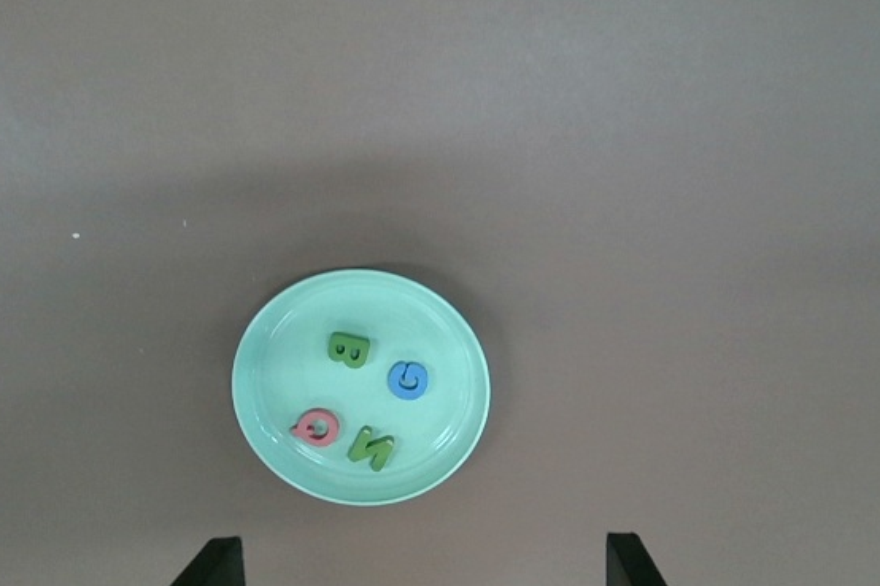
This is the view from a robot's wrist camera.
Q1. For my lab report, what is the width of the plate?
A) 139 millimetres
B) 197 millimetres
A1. B

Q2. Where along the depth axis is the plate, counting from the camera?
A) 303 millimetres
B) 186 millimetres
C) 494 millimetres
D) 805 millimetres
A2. C

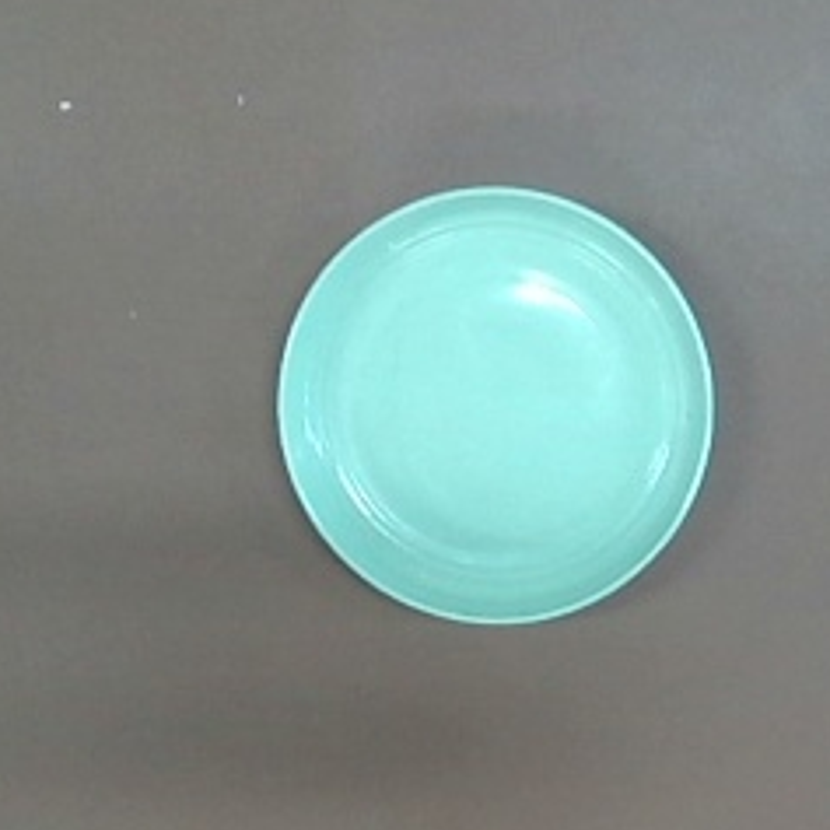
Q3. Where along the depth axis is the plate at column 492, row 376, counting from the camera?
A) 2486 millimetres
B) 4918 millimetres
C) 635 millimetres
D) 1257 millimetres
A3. C

